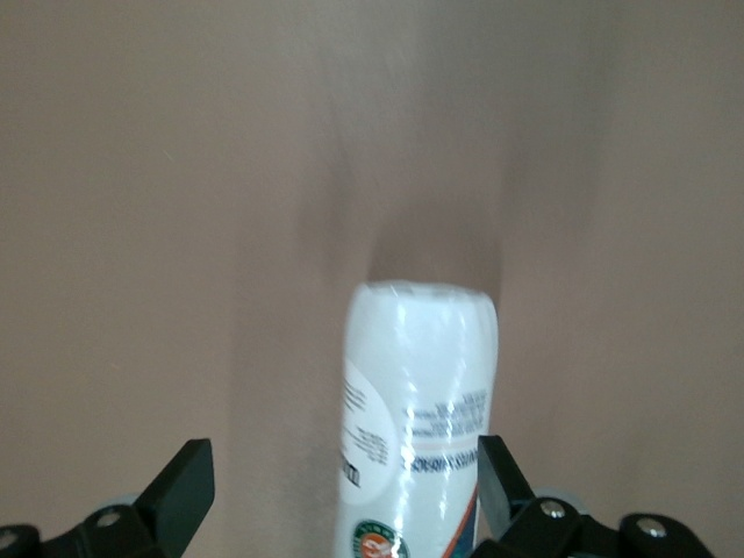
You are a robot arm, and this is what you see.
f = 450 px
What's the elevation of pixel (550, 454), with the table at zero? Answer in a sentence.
Pixel (550, 454) is 0.000 meters above the table.

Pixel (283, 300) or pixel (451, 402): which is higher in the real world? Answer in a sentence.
Of pixel (283, 300) and pixel (451, 402), pixel (451, 402) is higher.

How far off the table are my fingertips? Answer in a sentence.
The tool tip's height over the table is 0.109 meters.

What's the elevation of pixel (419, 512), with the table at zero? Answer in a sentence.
Pixel (419, 512) is 0.076 meters above the table.

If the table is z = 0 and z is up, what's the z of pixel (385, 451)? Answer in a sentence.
Measured up from the table, pixel (385, 451) is at 0.074 meters.

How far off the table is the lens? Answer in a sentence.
The lens's height over the table is 0.266 meters.

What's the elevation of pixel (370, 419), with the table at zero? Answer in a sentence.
Measured up from the table, pixel (370, 419) is at 0.070 meters.

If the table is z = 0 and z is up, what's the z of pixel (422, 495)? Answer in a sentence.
Pixel (422, 495) is 0.076 meters above the table.

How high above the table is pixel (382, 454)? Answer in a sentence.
Measured up from the table, pixel (382, 454) is at 0.074 meters.

